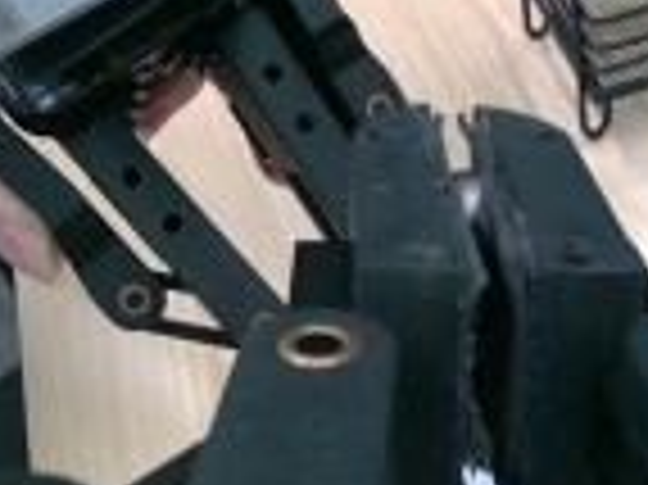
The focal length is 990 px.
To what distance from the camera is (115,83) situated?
0.162 metres

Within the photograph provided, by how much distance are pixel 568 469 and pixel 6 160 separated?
10.9 cm

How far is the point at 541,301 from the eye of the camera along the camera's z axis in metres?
0.078

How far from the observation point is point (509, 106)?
39.1cm

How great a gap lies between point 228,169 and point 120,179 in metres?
0.240

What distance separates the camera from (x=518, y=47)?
40.8 cm

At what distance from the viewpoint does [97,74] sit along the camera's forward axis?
0.504 feet

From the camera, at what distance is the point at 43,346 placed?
0.373m

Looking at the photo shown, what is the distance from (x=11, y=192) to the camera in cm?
16.2

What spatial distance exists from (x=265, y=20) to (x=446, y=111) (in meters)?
0.242

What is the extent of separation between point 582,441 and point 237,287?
0.319 feet

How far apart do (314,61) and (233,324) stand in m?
0.048

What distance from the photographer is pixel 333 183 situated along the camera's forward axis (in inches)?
6.91

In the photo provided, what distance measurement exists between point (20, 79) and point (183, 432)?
0.208 m

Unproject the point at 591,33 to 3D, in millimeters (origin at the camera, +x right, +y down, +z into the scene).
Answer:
(112, -87, 402)

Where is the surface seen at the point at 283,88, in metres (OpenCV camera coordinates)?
(-0.007, -0.026, 0.167)

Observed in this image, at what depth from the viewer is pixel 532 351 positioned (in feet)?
0.260

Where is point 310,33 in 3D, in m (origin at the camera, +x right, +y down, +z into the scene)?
(-0.002, -0.036, 0.169)
